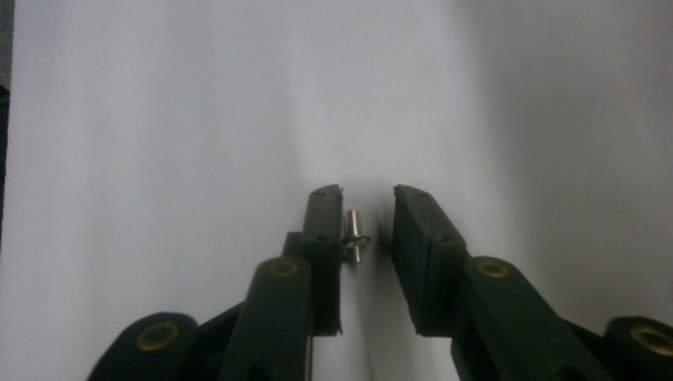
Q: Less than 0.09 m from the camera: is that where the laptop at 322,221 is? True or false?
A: Not in this picture.
Q: Tell me if the white counter at 159,119 is beyond 0.07 m from the camera. True or false?
A: True.
Q: Tell me the distance from the viewpoint to the small silver metal screw.
A: Approx. 0.11 m.
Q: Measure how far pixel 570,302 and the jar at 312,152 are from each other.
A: No jar in this image.
